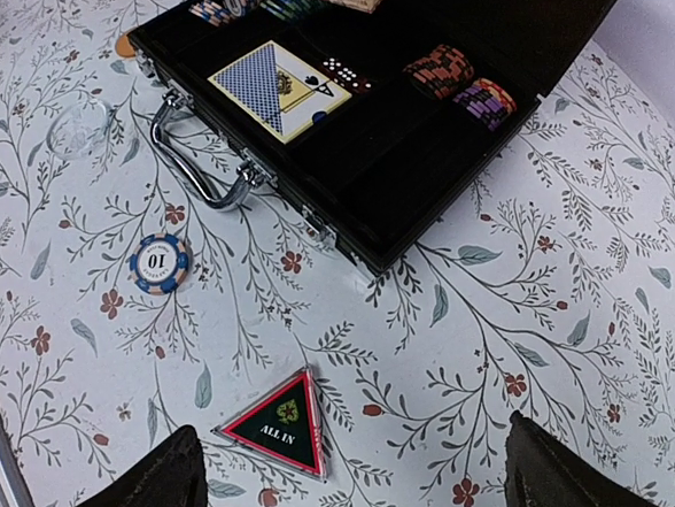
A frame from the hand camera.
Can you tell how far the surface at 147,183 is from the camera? Its depth is about 25.6 centimetres.
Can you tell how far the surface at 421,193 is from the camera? Its depth is about 24.0 centimetres.
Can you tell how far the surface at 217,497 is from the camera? Its depth is about 18.8 centimetres.
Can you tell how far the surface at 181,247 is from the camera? Its depth is about 23.4 centimetres.
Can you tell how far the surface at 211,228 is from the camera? Its depth is about 24.7 centimetres.
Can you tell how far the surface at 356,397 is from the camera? Its depth is about 21.6 centimetres.
